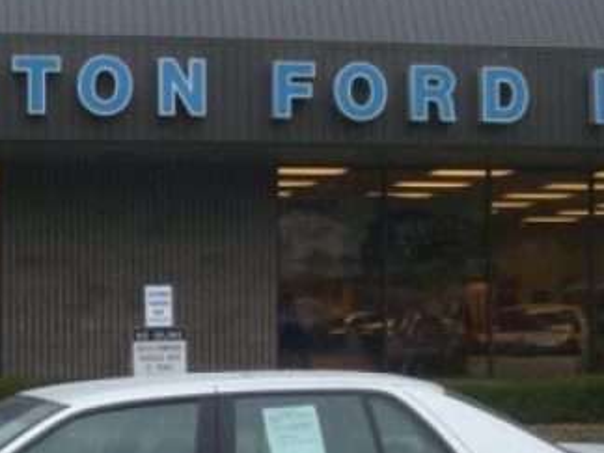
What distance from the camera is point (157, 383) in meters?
5.62

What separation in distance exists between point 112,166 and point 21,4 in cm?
220

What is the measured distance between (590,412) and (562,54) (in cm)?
395

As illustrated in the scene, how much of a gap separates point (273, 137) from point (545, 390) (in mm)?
4213

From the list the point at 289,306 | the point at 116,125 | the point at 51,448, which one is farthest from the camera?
the point at 289,306

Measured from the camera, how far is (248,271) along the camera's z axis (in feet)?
54.7

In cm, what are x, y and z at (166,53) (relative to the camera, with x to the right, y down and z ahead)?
(-137, -175, 1441)

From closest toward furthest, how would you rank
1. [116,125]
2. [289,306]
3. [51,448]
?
[51,448] < [116,125] < [289,306]

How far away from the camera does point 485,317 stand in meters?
17.7

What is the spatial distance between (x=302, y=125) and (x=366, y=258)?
2.97 m

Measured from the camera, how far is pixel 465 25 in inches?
700

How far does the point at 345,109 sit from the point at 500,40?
12.1ft

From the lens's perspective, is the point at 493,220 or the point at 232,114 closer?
the point at 232,114

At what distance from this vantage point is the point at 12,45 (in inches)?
556

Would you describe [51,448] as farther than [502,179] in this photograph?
No

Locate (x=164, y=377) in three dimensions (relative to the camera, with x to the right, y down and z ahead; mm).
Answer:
(-561, 619, 5768)

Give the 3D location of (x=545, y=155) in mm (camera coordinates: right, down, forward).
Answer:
(2751, -793, 16567)

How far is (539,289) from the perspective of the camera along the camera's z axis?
17.9 m

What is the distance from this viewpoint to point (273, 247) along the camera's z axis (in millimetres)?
16773

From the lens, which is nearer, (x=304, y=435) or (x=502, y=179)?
(x=304, y=435)

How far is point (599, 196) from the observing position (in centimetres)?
1801

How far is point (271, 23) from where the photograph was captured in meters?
17.0

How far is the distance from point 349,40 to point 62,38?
359 cm
